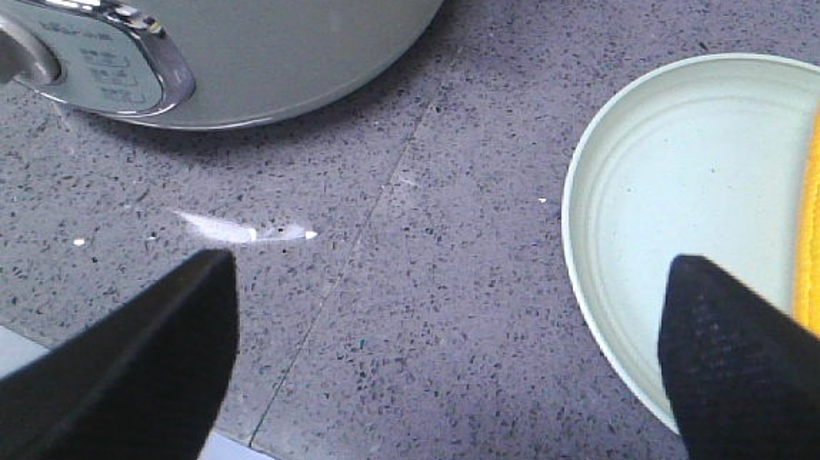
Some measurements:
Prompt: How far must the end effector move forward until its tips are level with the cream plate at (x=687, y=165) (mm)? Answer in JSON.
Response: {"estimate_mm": 221}

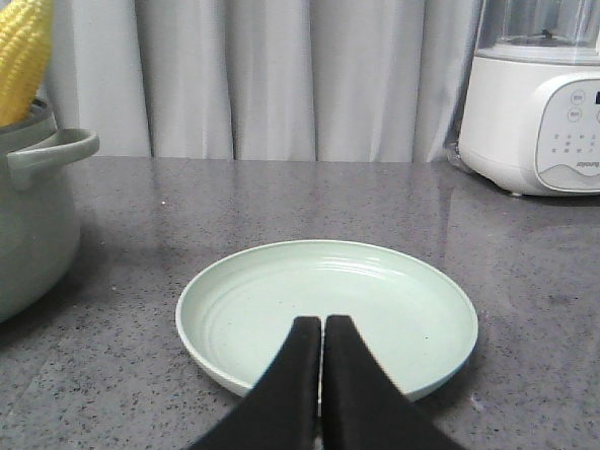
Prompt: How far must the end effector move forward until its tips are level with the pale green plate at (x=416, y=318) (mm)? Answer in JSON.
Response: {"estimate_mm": 214}

